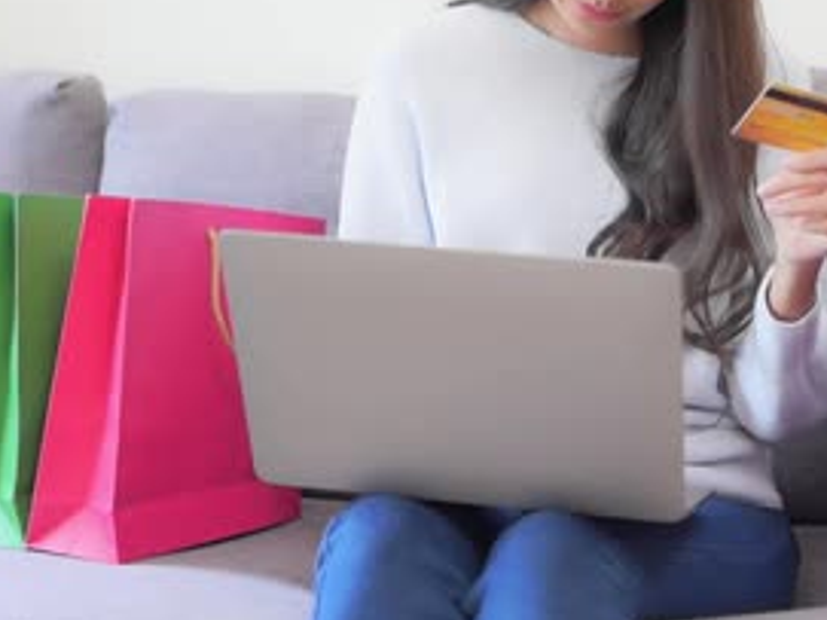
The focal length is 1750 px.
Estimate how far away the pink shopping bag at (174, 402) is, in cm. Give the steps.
Opposite edges: (193, 201), (160, 556)
Actual size ≈ 25.8 cm
Size in the image = sqrt((193 - 160)^2 + (556 - 201)^2) = 357 px
Distance from the camera = focal length * actual size / size in the image = 1750 * 25.8 / 357 = 126.5 cm
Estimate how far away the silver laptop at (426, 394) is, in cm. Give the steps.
Opposite edges: (233, 356), (683, 391)
Actual size ≈ 28.4 cm
Size in the image = sqrt((683 - 233)^2 + (391 - 356)^2) = 451 px
Distance from the camera = focal length * actual size / size in the image = 1750 * 28.4 / 451 = 110.2 cm
